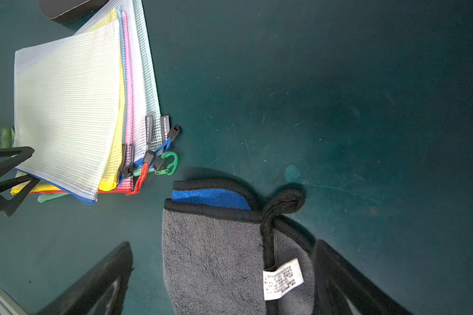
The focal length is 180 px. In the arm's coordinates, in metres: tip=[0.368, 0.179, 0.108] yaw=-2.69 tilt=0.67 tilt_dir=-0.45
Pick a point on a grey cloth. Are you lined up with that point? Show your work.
Grey cloth: at (212, 249)
Where the gripper would land if lowered vertically: (263, 210)
Offset right in the picture ≈ -0.056 m
Offset up in the picture ≈ -0.047 m
Picture right, in the arm's axes = (cos(yaw), sin(yaw)) = (cos(-2.69), sin(-2.69)) = (-0.900, -0.436)
Picture up, in the arm's axes = (-sin(yaw), cos(yaw)) = (0.436, -0.900)
Move = offset right × picture right + offset up × picture up = -0.056 × (-0.900, -0.436) + (-0.047) × (0.436, -0.900) = (0.030, 0.067) m
Goal = tip + move = (0.368, 0.179) + (0.030, 0.067) = (0.398, 0.246) m
Length of the move = √(0.030² + 0.067²) = 0.073 m
Lined up (within 0.02 m)? 0.073 ≥ 0.02, so no
